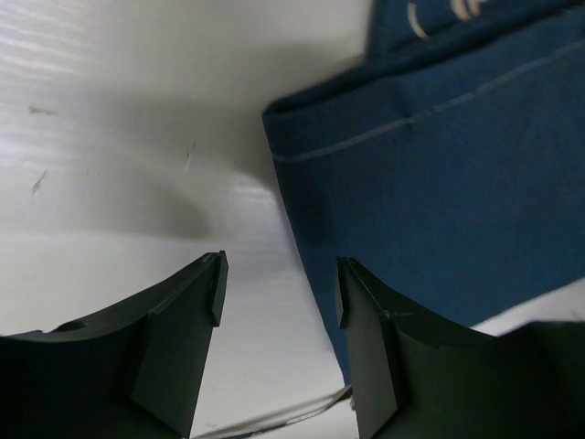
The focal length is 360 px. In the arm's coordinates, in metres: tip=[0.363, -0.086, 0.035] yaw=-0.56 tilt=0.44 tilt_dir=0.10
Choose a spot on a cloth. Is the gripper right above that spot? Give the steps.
Cloth: at (430, 165)
Where the gripper would land: (263, 233)
Gap right in the image: about 0.083 m
Gap up in the image: about 0.024 m
Image right, in the arm's axes = (cos(yaw), sin(yaw)) = (cos(-0.56), sin(-0.56)) = (0.847, -0.531)
Image up, in the arm's axes = (-sin(yaw), cos(yaw)) = (0.531, 0.847)
Move = gap right * image right + gap up * image up = 0.083 * (0.847, -0.531) + 0.024 * (0.531, 0.847) = (0.083, -0.024) m
Target = tip + move = (0.363, -0.086) + (0.083, -0.024) = (0.446, -0.110) m
Length of the move = sqrt(0.083^2 + (-0.024)^2) = 0.086 m
Lined up (within 0.02 m)? 0.086 >= 0.02, so no
